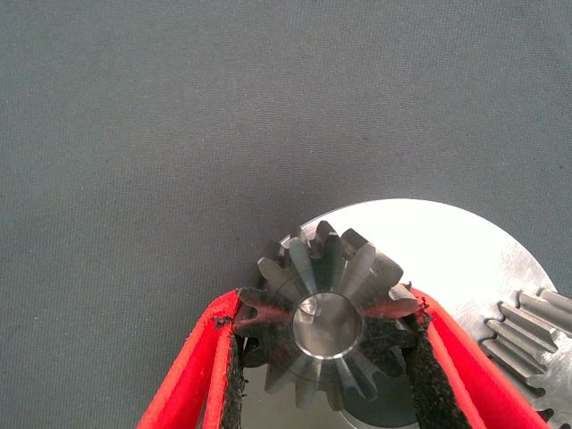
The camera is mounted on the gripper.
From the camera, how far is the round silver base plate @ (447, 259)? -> I'd estimate 12.8 cm.
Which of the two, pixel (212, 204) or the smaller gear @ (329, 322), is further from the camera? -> That would be pixel (212, 204).
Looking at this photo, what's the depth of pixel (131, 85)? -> Looks like 13.1 cm.
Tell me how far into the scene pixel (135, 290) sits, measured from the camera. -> Maybe 13.6 cm.
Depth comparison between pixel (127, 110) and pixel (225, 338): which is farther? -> Pixel (127, 110) lies farther out.
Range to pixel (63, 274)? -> Somewhere near 13.6 cm.
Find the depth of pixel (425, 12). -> About 13.1 cm.
